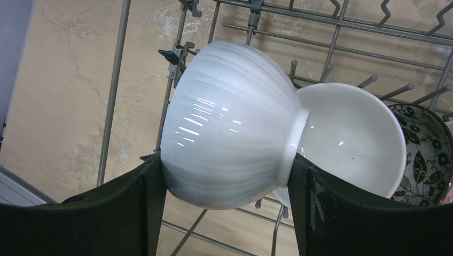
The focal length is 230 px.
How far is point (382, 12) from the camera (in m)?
0.255
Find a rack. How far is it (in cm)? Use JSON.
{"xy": [335, 18], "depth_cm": 26.0}
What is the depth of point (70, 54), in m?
0.354
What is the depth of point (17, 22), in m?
0.377
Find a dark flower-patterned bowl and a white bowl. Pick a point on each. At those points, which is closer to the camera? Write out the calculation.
Dark flower-patterned bowl: at (422, 190), depth ≈ 21.5 cm
White bowl: at (238, 114), depth ≈ 11.5 cm
Depths: 11.5 < 21.5
Closer to the camera: white bowl
